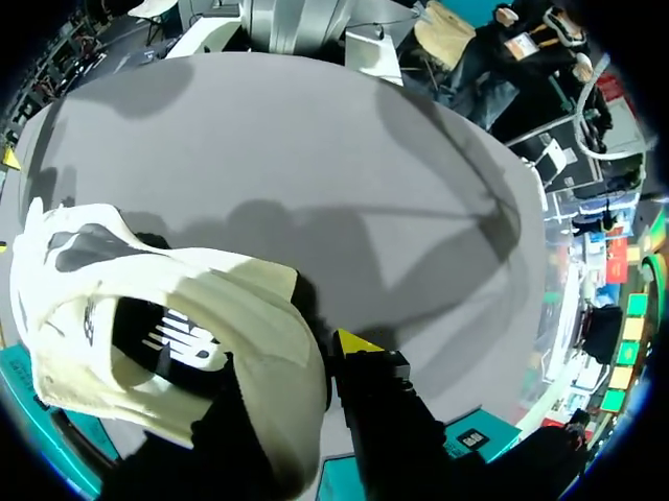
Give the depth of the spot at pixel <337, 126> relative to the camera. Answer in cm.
25.4 cm
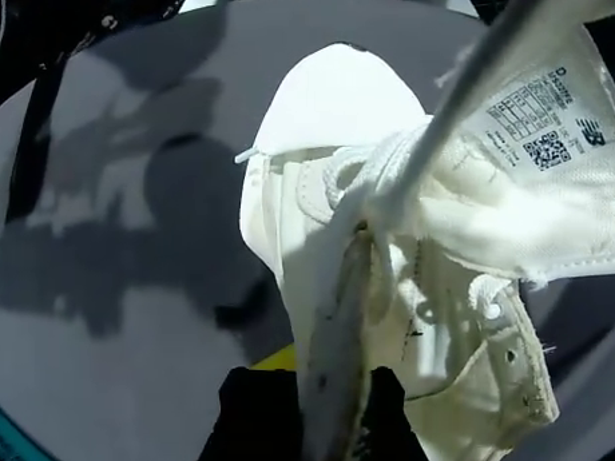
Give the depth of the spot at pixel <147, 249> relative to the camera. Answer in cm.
20.5 cm
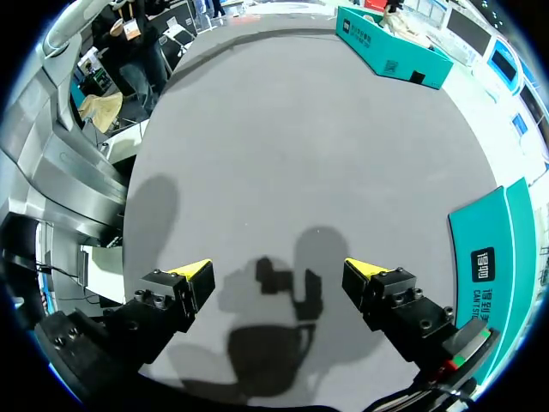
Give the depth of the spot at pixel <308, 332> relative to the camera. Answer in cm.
19.1 cm
